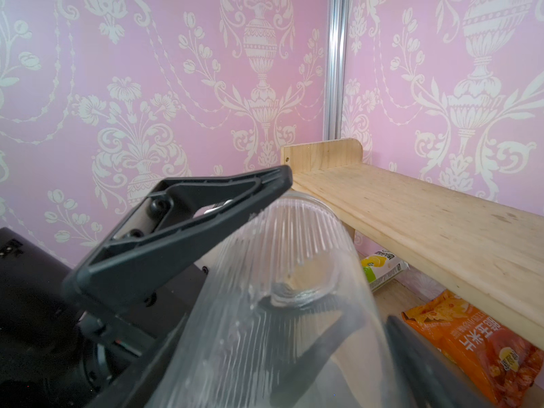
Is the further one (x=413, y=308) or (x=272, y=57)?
(x=272, y=57)

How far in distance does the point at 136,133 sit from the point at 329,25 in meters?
0.509

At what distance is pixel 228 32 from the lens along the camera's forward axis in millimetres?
473

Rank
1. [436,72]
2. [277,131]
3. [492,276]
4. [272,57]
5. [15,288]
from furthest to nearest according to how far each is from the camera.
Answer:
[277,131], [272,57], [436,72], [492,276], [15,288]

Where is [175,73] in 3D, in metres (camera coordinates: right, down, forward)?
(-0.188, -0.241, 0.457)

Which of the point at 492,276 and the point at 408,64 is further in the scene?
the point at 408,64

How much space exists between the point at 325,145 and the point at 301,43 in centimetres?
27.2

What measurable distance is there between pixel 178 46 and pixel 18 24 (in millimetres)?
218

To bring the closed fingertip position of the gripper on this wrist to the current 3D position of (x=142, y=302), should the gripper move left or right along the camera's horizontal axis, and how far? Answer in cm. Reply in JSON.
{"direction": "left", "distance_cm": 5.9}

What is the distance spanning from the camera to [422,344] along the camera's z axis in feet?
0.249

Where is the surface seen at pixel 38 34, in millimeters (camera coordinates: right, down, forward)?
(-356, -242, 364)

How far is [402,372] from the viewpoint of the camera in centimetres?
7.9

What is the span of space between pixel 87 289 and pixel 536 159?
507 mm

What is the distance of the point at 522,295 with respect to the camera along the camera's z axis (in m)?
0.157

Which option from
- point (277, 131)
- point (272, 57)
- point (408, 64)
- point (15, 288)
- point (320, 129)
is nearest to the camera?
point (15, 288)

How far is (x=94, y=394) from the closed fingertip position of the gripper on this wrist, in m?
0.123

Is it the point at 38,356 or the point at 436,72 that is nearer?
the point at 38,356

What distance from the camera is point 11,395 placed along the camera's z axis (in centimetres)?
14.0

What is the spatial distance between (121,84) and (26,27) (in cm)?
12.4

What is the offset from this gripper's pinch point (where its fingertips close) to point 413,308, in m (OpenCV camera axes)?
(0.235, 0.115, 0.282)

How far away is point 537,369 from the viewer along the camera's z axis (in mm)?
287

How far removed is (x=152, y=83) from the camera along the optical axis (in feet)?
1.464

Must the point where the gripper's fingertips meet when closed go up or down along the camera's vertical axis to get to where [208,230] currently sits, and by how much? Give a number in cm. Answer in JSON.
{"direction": "up", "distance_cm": 4.0}

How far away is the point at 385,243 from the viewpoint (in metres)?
0.240

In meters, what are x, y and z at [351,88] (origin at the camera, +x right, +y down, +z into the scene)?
(0.208, -0.280, 0.582)

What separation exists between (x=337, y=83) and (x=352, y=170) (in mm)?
274

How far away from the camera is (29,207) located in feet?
1.402
